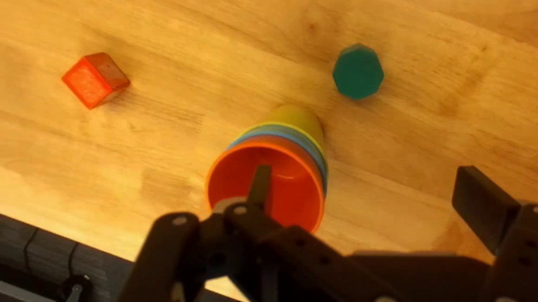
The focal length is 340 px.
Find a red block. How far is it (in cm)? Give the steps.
Location: (95, 80)
Edge pixels: (76, 95), (115, 63)
Apparent size = √((115 - 76)² + (95 - 63)²) = 50 px
True size ≈ 4.5 cm
Distance = focal length · true size / apparent size = 340 · 4.5 / 50 = 30.6 cm
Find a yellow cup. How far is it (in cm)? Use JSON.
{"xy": [291, 116], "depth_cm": 27.7}
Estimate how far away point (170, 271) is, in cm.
8.6
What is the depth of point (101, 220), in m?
0.407
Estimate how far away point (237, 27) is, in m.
0.300
